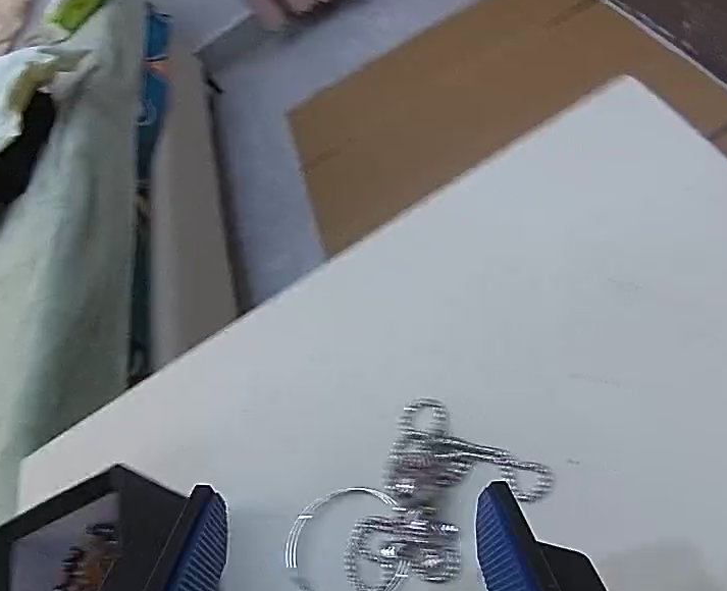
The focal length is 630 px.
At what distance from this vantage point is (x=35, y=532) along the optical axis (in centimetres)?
26.3

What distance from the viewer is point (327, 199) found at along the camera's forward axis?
1137mm

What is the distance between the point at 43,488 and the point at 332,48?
134.3cm

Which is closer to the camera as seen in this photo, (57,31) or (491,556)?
(491,556)

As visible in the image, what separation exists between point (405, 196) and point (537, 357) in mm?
818

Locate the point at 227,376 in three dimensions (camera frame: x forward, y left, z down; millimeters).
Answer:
(322, 71, 42)

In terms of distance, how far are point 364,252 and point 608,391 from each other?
149 millimetres

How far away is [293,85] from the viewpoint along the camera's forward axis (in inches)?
57.81

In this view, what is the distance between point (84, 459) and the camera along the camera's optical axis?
0.347m

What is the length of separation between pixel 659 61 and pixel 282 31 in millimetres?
1123

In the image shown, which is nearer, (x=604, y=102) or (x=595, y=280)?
(x=595, y=280)

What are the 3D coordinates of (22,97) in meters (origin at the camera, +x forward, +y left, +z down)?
(0.737, 0.461, -0.279)

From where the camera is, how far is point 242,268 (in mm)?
1158

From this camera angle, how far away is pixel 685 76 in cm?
86.0

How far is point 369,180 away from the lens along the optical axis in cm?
110.2

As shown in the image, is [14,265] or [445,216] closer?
[445,216]

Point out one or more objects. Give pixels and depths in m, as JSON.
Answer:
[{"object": "bench", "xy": [705, 320], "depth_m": 0.206}]

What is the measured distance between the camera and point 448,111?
110.1 centimetres
